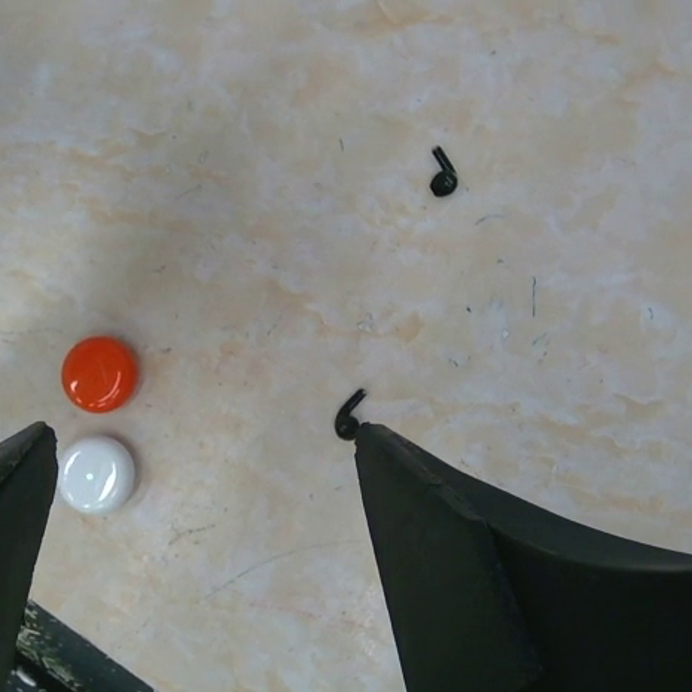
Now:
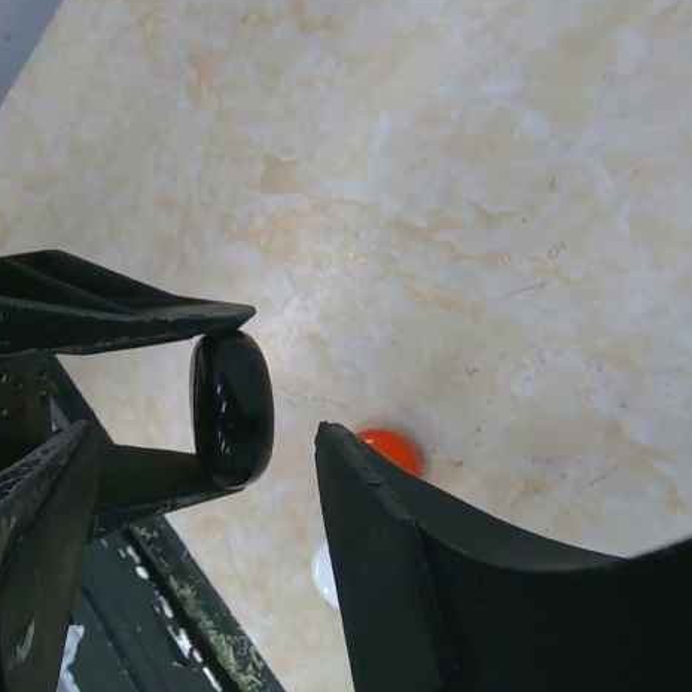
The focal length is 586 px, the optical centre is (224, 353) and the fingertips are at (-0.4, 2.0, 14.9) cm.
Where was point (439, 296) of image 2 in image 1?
[121, 212]
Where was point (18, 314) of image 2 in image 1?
out of view
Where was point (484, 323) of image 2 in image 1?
[161, 226]
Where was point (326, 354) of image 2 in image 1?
[32, 287]
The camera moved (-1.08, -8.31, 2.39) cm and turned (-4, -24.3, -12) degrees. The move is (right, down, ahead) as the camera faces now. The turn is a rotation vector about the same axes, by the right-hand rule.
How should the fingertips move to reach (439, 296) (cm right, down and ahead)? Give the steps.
In image 1: (121, 212)
Lens distortion: small
Corrected for the turn = (121, 212) rotated by (4, 24.3, 12) degrees = (411, 171)
Shift in y = 171 - 296 = -125 px
Pixels from centre = 171 - 353 = -182 px
Depth = (focal length * move down - pixels from centre * move ahead) / shift = (586 * (-8.31) - (-182) * 2.39) / (-125) = (-4869.66 - (-434.98)) / (-125) = -4434.68 / (-125) = 35.5 cm
Right of the camera = (x - centre x) * depth / focal length = (439 - 224) * 35.5 / 586 = 13.0 cm
Down from the camera = (y - centre y) * depth / focal length = (296 - 353) * 35.5 / 586 = -3.5 cm
From the fingertips = (right, down, depth) - fingertips = (13.0, -3.5, 35.5) - (-0.4, 2.0, 14.9) = (13.4, -5.5, 20.6) cm
If I closed now, would that point be between the fingertips? no
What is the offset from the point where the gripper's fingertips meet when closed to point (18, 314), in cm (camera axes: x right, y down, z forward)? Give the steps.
In image 1: out of view, so can't triangulate
Depth by eye: about 14.8 cm
Right of the camera = (x - centre x) * depth / focal length = (18 - 224) * 14.8 / 586 = -5.2 cm
Down from the camera = (y - centre y) * depth / focal length = (314 - 353) * 14.8 / 586 = -1.0 cm
From the fingertips = (right, down, depth) - fingertips = (-5.2, -1.0, 14.8) - (-0.4, 2.0, 14.9) = (-4.8, -3.0, -0.1) cm
If I closed now, would that point be between the fingertips? no
